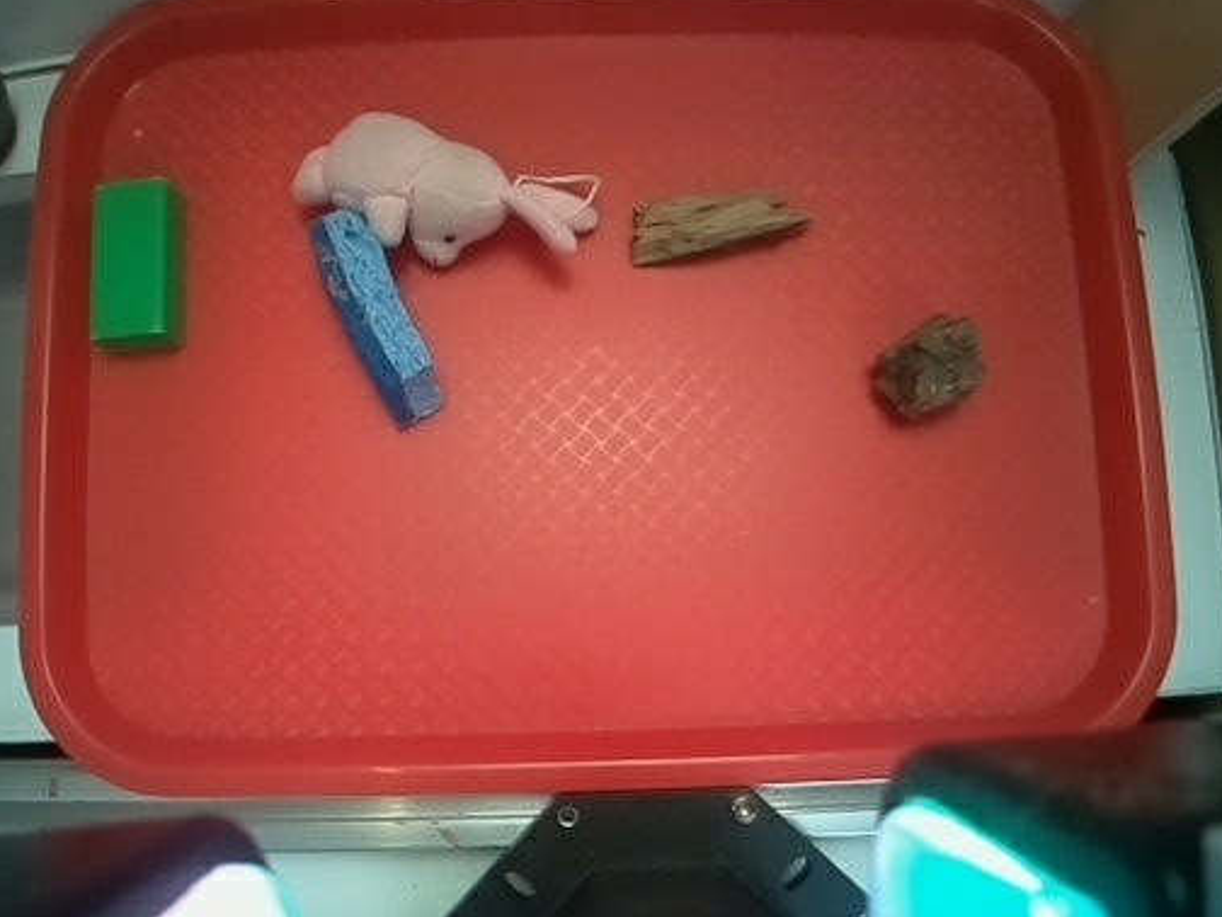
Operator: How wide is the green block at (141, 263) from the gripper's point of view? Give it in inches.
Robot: 1.4
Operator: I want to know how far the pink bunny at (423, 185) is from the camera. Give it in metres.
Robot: 0.293
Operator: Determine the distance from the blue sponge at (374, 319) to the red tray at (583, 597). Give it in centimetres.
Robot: 12.8
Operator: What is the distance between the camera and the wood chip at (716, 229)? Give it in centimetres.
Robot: 30.3
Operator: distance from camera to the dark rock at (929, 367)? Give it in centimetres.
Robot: 29.8
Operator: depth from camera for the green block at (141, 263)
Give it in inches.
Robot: 11.8
